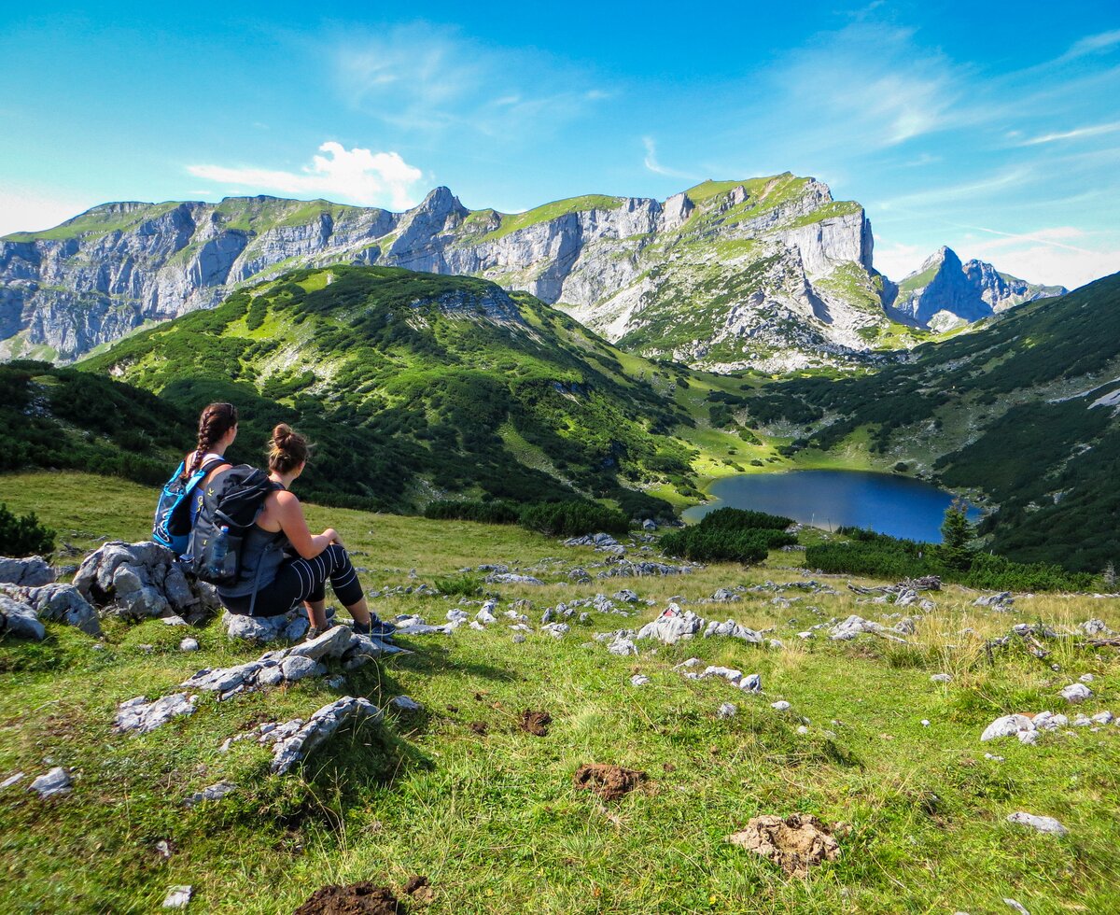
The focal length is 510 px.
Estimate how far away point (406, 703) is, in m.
5.691
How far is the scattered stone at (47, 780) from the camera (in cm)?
346.5
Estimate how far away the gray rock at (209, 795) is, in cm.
372.5
